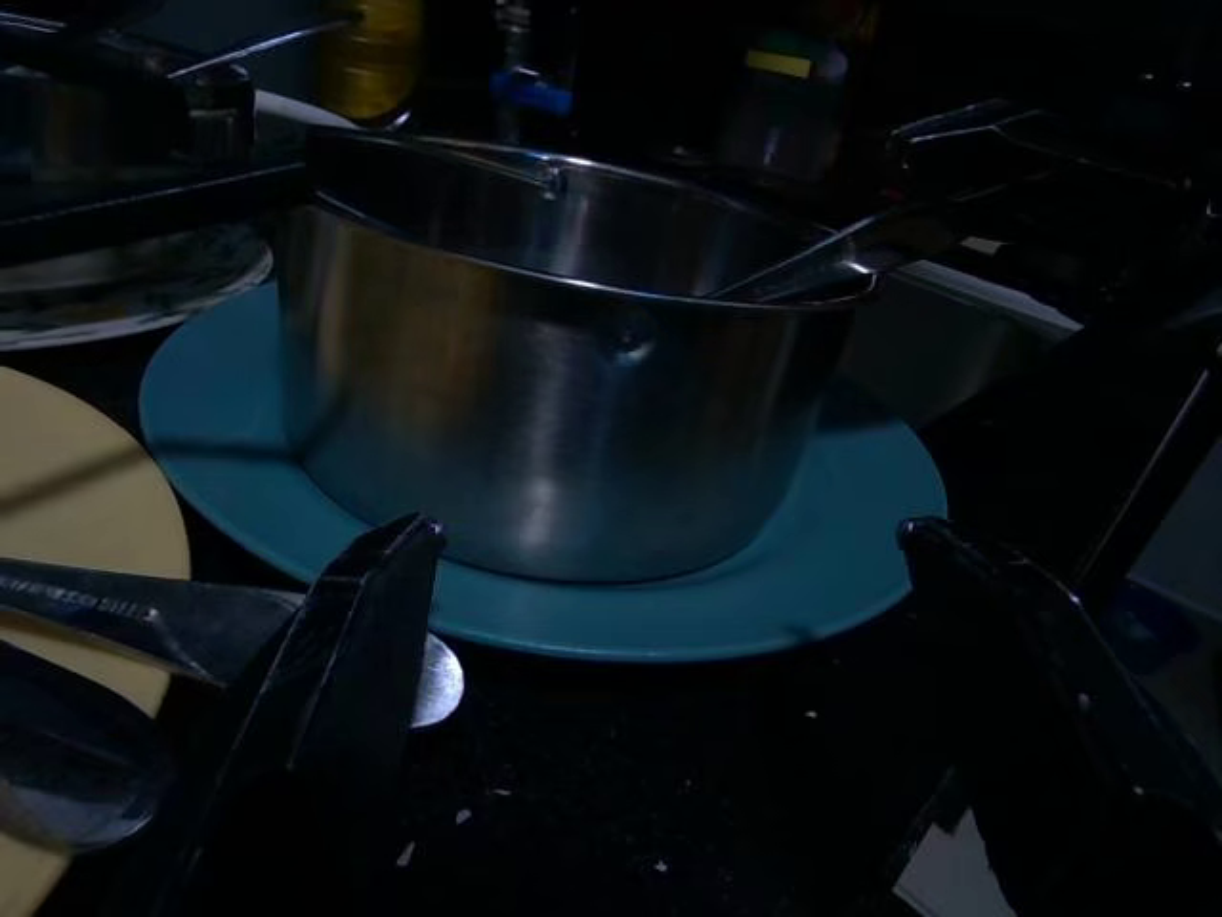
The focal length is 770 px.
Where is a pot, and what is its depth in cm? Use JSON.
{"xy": [510, 367], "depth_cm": 15.6}
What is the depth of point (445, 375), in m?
0.158
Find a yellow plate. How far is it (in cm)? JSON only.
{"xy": [86, 501], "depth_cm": 15.0}
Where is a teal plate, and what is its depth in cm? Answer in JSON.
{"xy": [821, 572], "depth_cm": 18.5}
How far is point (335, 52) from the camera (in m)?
0.538
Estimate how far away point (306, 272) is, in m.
0.164
